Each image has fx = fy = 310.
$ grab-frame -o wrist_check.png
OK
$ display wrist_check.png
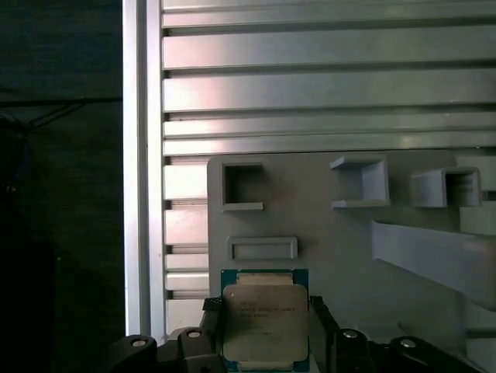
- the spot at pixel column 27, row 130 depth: 41 in
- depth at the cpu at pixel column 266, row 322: 6 in
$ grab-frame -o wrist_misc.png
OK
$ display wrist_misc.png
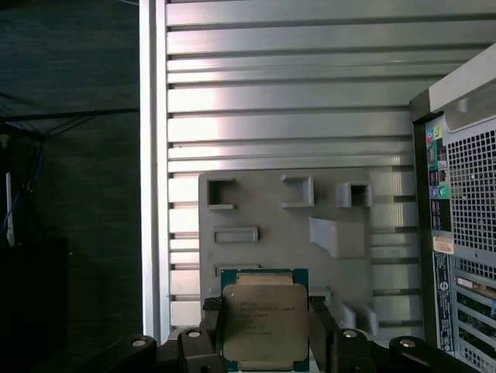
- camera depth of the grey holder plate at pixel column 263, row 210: 15 in
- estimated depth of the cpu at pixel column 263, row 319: 6 in
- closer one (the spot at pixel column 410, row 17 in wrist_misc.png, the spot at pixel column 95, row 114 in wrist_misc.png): The spot at pixel column 410, row 17 in wrist_misc.png
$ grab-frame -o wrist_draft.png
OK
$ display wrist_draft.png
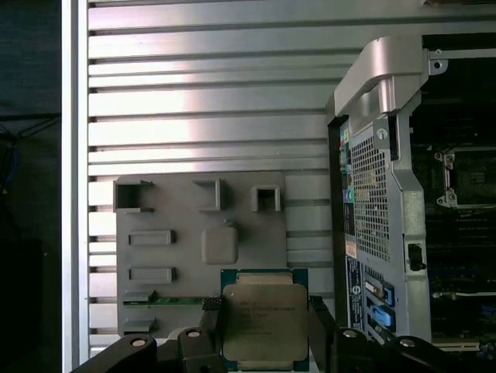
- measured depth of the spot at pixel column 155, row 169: 16 in
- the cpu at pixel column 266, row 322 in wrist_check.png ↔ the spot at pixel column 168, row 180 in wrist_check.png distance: 7 in
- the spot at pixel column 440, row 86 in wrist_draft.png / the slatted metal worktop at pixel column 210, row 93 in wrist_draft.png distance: 11 in
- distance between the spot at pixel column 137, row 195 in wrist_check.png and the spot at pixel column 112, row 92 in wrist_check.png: 40 in
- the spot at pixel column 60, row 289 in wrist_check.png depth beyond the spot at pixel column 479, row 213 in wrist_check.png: 33 in
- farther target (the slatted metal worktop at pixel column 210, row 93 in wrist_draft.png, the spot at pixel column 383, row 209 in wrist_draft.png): The slatted metal worktop at pixel column 210, row 93 in wrist_draft.png
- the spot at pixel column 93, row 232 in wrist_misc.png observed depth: 49 in
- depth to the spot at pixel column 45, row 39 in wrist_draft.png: 51 in
